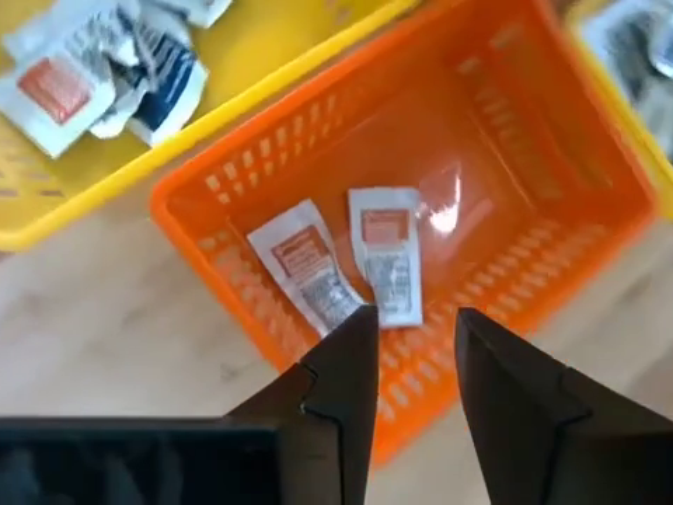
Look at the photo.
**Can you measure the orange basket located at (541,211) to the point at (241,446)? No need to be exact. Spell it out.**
eight inches

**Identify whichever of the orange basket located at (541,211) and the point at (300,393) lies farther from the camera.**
the orange basket located at (541,211)

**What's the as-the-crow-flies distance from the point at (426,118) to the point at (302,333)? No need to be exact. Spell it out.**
four inches

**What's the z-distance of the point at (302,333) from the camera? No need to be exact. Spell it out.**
eight inches

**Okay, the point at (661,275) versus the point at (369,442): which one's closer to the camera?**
the point at (369,442)

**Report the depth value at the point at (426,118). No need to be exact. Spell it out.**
eight inches

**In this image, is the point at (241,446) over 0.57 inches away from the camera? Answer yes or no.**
yes

